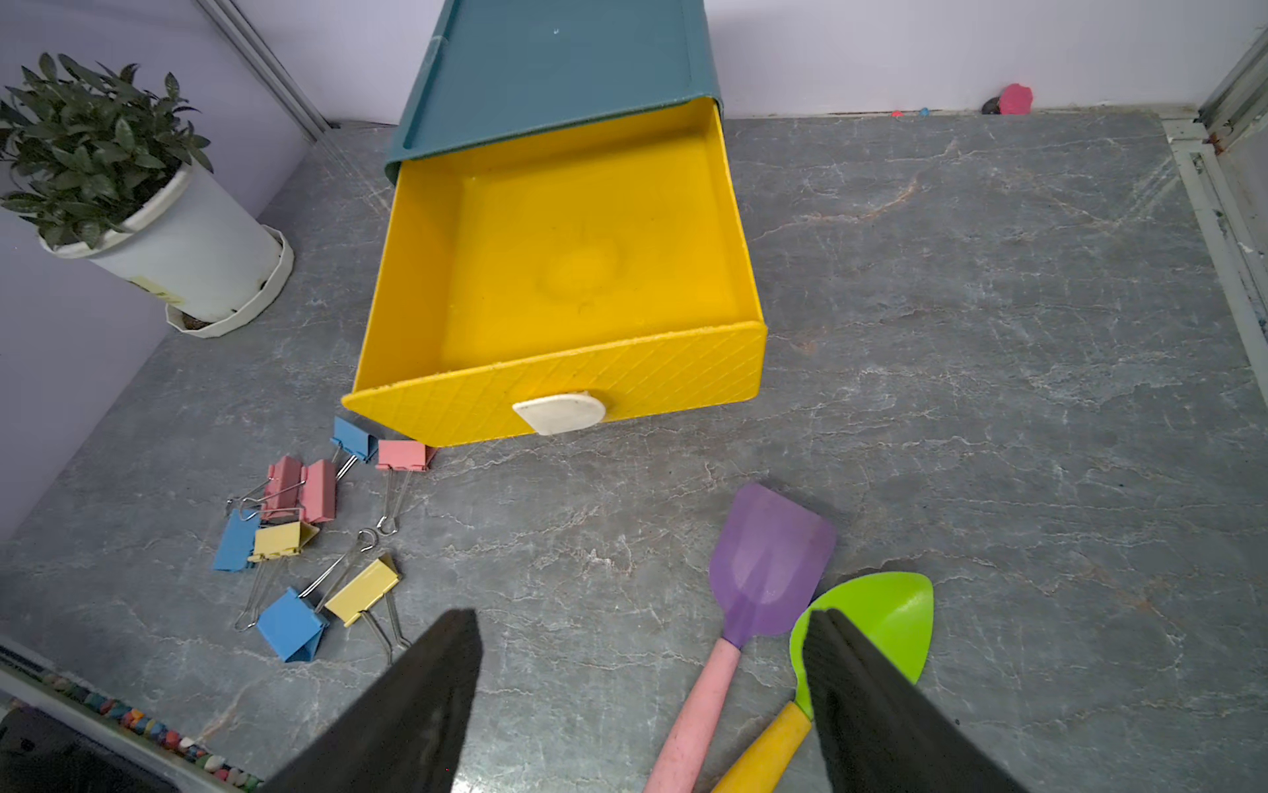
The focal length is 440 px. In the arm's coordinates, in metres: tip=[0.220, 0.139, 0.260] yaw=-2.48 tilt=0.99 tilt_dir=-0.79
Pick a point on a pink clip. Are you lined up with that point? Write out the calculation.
Pink clip: at (403, 455)
Where the gripper would land, going straight down: (702, 653)
Offset right in the picture ≈ -0.260 m
Offset up in the picture ≈ 0.146 m
Picture right, in the arm's axes = (cos(yaw), sin(yaw)) = (cos(-2.48), sin(-2.48)) = (-0.789, -0.614)
Picture up, in the arm's axes = (-sin(yaw), cos(yaw)) = (0.614, -0.789)
Move = offset right × picture right + offset up × picture up = -0.260 × (-0.789, -0.614) + 0.146 × (0.614, -0.789) = (0.295, 0.044) m
New position = tip + move = (0.220, 0.139) + (0.295, 0.044) = (0.515, 0.183) m
Distance to move = √(0.295² + 0.044²) = 0.298 m
Lined up (within 0.02 m)? 0.298 ≥ 0.02, so no
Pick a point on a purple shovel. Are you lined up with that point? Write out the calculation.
Purple shovel: at (776, 540)
Where the gripper would land, going straight down: (702, 653)
Offset right in the picture ≈ 0.059 m
Offset up in the picture ≈ 0.066 m
Picture right, in the arm's axes = (cos(yaw), sin(yaw)) = (cos(-2.48), sin(-2.48)) = (-0.789, -0.614)
Picture up, in the arm's axes = (-sin(yaw), cos(yaw)) = (0.614, -0.789)
Move = offset right × picture right + offset up × picture up = 0.059 × (-0.789, -0.614) + 0.066 × (0.614, -0.789) = (-0.006, -0.088) m
New position = tip + move = (0.220, 0.139) + (-0.006, -0.088) = (0.214, 0.051) m
Distance to move = √((-0.006)² + (-0.088)²) = 0.088 m
Lined up (within 0.02 m)? 0.088 ≥ 0.02, so no
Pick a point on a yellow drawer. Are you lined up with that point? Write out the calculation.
Yellow drawer: at (565, 273)
Where the gripper would land, going straight down: (702, 653)
Offset right in the picture ≈ -0.060 m
Offset up in the picture ≈ 0.185 m
Picture right, in the arm's axes = (cos(yaw), sin(yaw)) = (cos(-2.48), sin(-2.48)) = (-0.789, -0.614)
Picture up, in the arm's axes = (-sin(yaw), cos(yaw)) = (0.614, -0.789)
Move = offset right × picture right + offset up × picture up = -0.060 × (-0.789, -0.614) + 0.185 × (0.614, -0.789) = (0.161, -0.109) m
New position = tip + move = (0.220, 0.139) + (0.161, -0.109) = (0.381, 0.030) m
Distance to move = √(0.161² + (-0.109)²) = 0.194 m
Lined up (within 0.02 m)? 0.194 ≥ 0.02, so no
